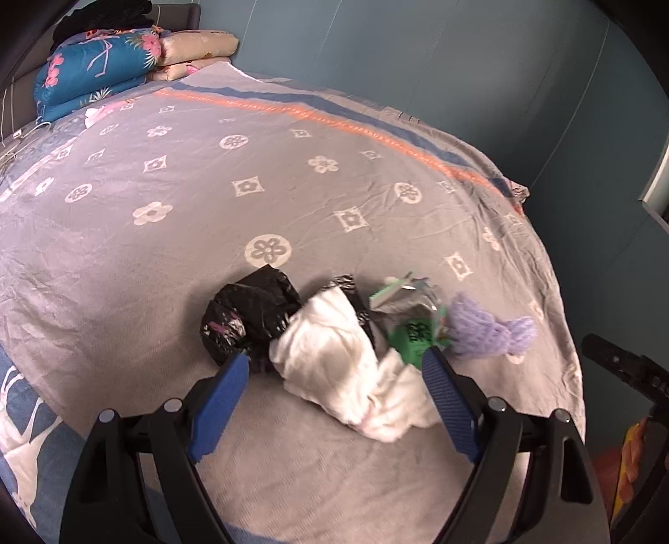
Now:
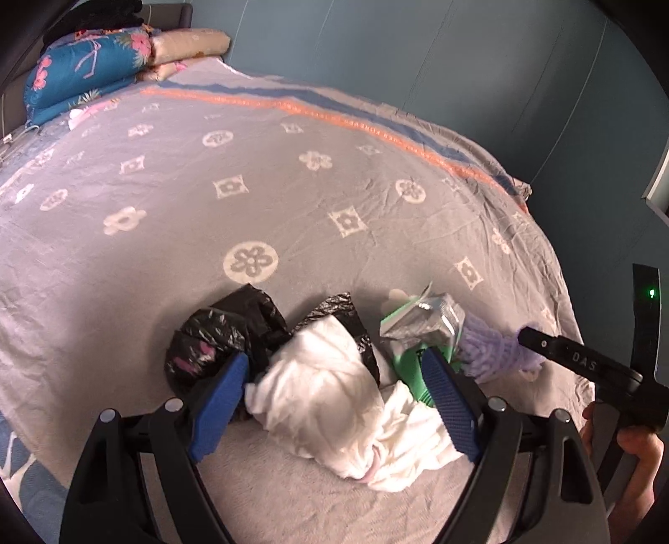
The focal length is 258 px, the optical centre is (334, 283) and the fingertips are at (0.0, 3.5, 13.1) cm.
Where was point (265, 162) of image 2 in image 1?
[277, 165]
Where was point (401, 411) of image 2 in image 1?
[392, 372]
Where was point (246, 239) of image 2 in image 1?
[263, 232]
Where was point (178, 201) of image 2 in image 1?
[201, 198]
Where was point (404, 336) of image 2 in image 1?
[392, 311]
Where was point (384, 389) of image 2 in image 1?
[379, 354]
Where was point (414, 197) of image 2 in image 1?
[410, 198]
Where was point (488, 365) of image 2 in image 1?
[474, 346]
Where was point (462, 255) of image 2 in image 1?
[453, 250]
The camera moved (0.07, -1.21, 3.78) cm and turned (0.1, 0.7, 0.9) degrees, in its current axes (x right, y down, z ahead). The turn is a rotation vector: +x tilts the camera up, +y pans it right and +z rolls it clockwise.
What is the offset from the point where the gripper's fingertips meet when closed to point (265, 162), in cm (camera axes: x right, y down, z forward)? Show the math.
In image 1: (277, 165)
Lens distortion: too large to triangulate
Estimated depth ≈ 28.7 cm
Right of the camera ≈ -8.6 cm
Down from the camera ≈ -15.0 cm
From the fingertips = (right, down, depth) - fingertips = (-8.6, -15.0, 28.7) - (0.0, 3.5, 13.1) = (-8.6, -18.5, 15.6) cm
Between the fingers? no
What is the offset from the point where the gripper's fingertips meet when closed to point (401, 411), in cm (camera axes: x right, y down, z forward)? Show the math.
In image 1: (392, 372)
Lens distortion: too large to triangulate
Estimated depth ≈ 12.9 cm
Right of the camera ≈ 3.8 cm
Down from the camera ≈ 7.2 cm
From the fingertips = (right, down, depth) - fingertips = (3.8, 7.2, 12.9) - (0.0, 3.5, 13.1) = (3.8, 3.7, -0.2) cm
Between the fingers? no
